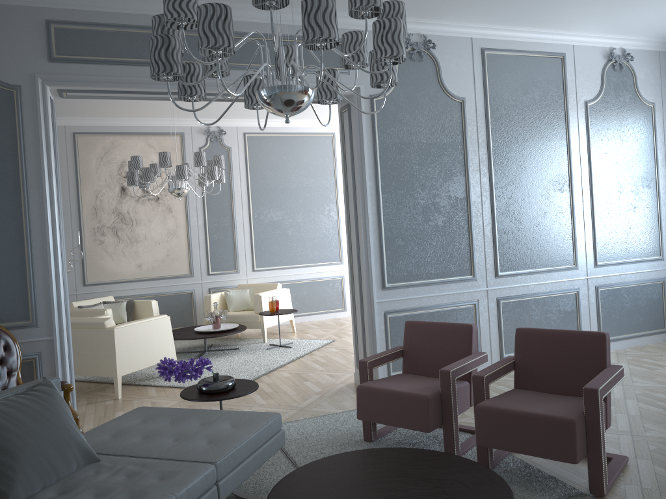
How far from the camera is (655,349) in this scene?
497 cm

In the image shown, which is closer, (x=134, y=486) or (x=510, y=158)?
(x=134, y=486)

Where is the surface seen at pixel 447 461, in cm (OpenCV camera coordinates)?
(46, 89, 232)

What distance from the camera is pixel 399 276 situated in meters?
4.31

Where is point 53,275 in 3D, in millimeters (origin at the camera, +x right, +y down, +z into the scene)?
(-1690, 216, 3489)

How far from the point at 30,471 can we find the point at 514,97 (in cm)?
420

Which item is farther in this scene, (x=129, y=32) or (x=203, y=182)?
(x=203, y=182)

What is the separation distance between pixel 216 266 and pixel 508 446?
545 cm

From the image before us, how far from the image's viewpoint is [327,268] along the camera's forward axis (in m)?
7.99

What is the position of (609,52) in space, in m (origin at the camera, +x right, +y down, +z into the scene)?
(2.43, -1.65, 5.07)

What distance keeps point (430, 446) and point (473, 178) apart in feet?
7.36

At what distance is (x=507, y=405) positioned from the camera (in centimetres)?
258

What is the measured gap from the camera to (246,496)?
8.57 feet

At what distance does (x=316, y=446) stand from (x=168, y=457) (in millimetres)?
1172

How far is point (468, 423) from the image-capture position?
3.43 meters

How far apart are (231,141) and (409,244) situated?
3.94 metres

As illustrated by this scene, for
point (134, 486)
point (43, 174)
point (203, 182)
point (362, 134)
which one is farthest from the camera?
point (203, 182)

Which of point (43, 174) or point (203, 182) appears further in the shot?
point (203, 182)

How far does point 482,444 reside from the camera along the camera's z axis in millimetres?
2599

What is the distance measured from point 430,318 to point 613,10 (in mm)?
2734

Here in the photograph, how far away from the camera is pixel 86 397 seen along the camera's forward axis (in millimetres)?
4595

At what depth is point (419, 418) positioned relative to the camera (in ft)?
9.33

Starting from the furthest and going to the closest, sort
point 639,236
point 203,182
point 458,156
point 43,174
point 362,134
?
point 203,182 → point 639,236 → point 458,156 → point 362,134 → point 43,174
